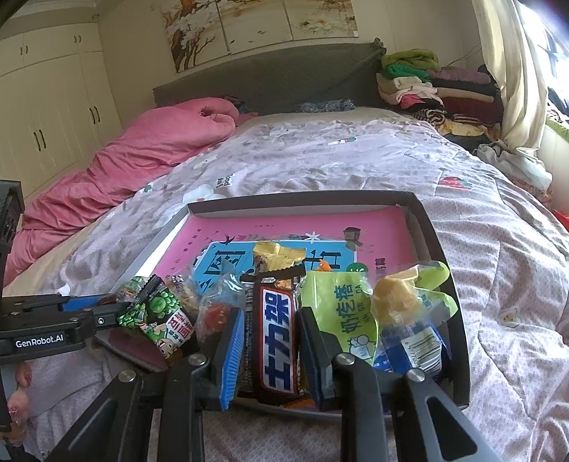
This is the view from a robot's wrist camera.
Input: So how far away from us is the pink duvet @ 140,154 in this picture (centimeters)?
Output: 62
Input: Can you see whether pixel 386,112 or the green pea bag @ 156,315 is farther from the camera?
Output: pixel 386,112
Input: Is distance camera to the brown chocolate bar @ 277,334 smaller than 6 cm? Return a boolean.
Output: False
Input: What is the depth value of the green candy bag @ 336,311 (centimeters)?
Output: 13
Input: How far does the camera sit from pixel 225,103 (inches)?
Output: 48
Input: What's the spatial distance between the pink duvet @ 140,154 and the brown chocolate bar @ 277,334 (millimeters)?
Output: 751
